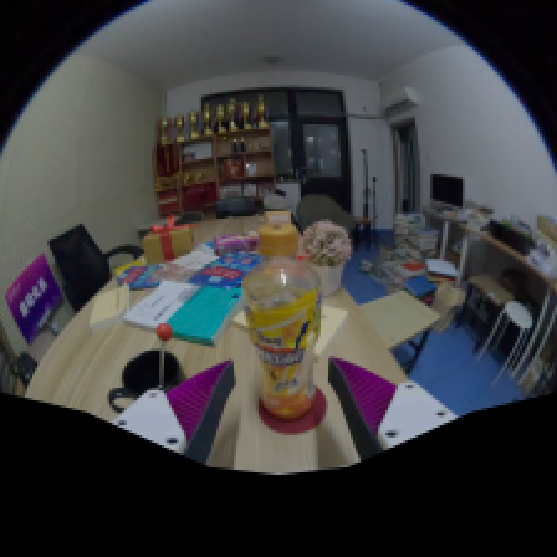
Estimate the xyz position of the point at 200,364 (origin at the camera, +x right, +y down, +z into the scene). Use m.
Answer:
(-0.129, 0.142, 0.321)

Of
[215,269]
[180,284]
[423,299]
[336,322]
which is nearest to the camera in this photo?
[336,322]

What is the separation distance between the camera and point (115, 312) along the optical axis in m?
0.434

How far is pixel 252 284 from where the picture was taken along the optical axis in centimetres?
16.9

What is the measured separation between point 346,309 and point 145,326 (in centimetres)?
43.6

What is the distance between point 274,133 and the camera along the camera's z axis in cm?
289.9

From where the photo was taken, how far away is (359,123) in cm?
283.2

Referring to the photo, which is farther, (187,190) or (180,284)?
(187,190)

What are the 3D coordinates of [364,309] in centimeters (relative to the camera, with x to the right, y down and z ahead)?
(38.9, 14.6, 93.1)

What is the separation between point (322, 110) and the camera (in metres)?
2.764

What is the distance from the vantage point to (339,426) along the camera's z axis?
0.206 metres

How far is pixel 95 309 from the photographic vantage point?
1.447ft

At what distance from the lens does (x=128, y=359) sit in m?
0.314

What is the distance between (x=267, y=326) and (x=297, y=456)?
0.527ft

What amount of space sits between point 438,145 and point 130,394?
3215 millimetres

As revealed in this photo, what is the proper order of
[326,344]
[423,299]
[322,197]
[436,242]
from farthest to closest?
[322,197] > [436,242] > [423,299] > [326,344]

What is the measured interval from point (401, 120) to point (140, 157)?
12.984 ft

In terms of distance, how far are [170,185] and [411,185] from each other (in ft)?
12.903

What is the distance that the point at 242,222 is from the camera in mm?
1468

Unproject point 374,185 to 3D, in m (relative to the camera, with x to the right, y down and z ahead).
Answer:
(1.461, -1.410, 2.889)

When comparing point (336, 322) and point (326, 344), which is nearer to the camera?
point (326, 344)

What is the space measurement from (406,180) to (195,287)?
395.9 cm

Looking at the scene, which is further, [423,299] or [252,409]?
[423,299]
